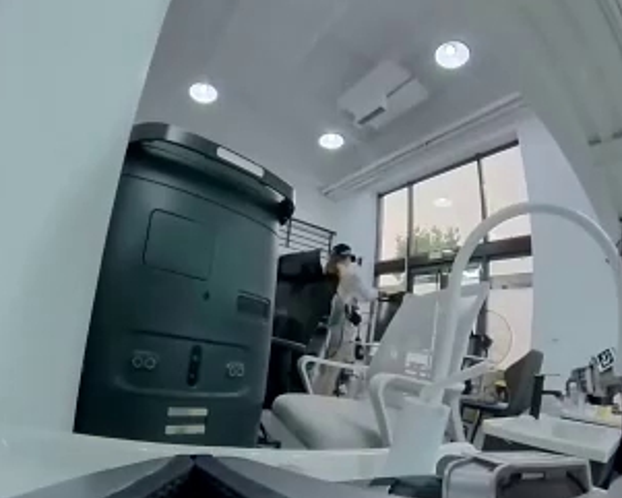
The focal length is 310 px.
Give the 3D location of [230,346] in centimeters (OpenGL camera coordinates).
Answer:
(-17.7, -22.4, -68.0)

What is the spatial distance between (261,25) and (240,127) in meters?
2.168

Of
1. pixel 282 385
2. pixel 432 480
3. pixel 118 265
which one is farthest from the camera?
pixel 282 385

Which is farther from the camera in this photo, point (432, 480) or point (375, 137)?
point (375, 137)

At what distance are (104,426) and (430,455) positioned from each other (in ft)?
1.780

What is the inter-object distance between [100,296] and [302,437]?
653 mm

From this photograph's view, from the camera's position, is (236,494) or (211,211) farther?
(211,211)

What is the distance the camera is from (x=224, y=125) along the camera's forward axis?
237.14 inches

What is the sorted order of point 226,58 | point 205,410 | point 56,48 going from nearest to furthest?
1. point 56,48
2. point 205,410
3. point 226,58

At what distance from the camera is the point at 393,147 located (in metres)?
6.410

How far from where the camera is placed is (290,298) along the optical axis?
1682 millimetres

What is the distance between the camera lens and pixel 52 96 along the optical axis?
9.99 inches

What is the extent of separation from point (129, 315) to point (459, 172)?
650.2 cm

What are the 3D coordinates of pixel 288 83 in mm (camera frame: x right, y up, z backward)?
(-258, 2978, -5554)

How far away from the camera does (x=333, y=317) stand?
159.3 cm

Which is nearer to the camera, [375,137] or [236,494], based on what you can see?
[236,494]

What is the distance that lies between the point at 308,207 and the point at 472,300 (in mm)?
6346

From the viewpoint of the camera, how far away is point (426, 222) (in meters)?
6.480

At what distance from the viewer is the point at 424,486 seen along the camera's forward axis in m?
0.180

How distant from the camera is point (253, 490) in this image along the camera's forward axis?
72 millimetres

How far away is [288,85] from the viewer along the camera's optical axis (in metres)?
5.586

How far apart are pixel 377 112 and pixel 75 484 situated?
6.539 meters

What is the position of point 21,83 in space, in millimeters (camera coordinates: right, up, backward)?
(-285, 200, -225)
